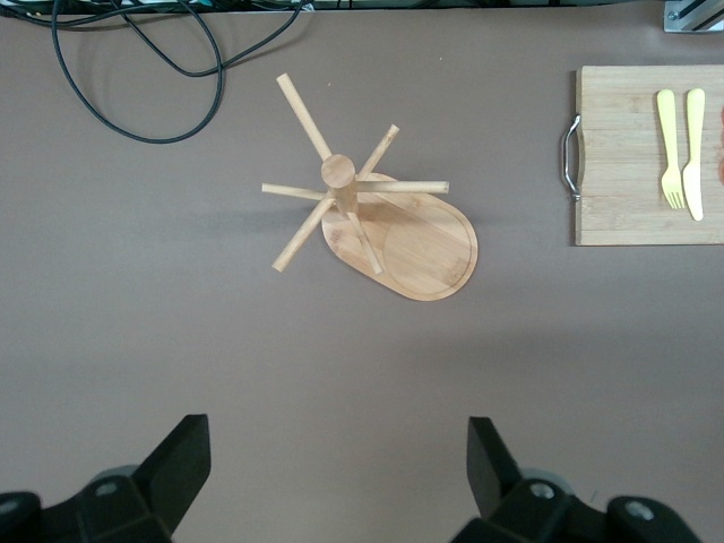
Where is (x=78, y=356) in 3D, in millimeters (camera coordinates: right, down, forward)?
(-400, 112, 606)

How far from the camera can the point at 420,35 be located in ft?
1.947

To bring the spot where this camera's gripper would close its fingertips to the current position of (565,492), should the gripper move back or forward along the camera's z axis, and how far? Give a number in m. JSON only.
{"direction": "back", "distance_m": 0.061}

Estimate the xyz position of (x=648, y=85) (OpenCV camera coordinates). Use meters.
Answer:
(0.380, -0.256, 0.583)

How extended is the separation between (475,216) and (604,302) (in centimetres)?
21.9

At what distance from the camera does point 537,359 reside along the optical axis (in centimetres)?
61.4

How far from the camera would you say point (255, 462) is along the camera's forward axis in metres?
0.615

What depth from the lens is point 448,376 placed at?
614 millimetres

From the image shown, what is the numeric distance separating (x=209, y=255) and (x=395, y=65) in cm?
36.3

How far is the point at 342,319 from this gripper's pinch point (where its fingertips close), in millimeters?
445

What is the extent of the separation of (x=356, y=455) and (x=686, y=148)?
615 mm

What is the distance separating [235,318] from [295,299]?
0.287ft

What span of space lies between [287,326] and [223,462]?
0.702 ft

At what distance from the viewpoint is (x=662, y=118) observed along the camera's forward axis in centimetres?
58.1

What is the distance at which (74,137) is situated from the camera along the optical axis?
0.594 meters

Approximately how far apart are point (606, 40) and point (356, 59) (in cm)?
34.4

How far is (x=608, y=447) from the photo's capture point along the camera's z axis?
62.0cm

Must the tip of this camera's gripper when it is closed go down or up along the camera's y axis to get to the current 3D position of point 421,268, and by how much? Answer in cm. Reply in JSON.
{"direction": "up", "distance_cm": 7.3}

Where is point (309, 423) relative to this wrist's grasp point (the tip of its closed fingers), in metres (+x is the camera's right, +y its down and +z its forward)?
(-0.069, 0.144, 0.450)

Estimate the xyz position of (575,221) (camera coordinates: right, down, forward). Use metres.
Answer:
(0.290, -0.076, 0.604)

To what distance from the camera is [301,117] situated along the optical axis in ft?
1.100

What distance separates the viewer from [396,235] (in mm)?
595
